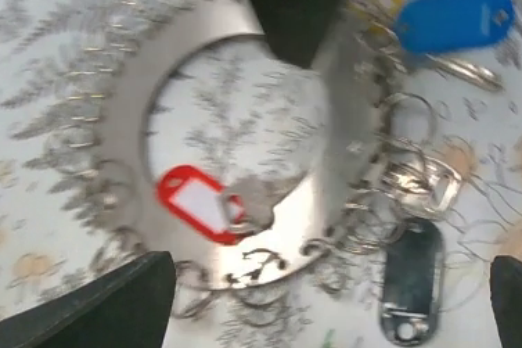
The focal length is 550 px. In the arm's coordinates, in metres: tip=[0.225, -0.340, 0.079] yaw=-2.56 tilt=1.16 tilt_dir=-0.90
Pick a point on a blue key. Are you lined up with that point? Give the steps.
Blue key: pixel (454, 20)
Going straight down, the gripper lands at: (365, 292)
Error right in the image ≈ 0.040 m
Error up in the image ≈ 0.104 m
Image right, in the arm's axes = (cos(yaw), sin(yaw)) = (cos(-2.56), sin(-2.56)) = (-0.836, -0.549)
Image up, in the arm's axes = (-sin(yaw), cos(yaw)) = (0.549, -0.836)
Move = error right * image right + error up * image up = 0.040 * (-0.836, -0.549) + 0.104 * (0.549, -0.836) = (0.024, -0.109) m
New position = tip + move = (0.225, -0.340) + (0.024, -0.109) = (0.249, -0.449) m
Length of the move = sqrt(0.024^2 + (-0.109)^2) = 0.112 m
Lined up (within 0.02 m)? 0.112 >= 0.02, so no
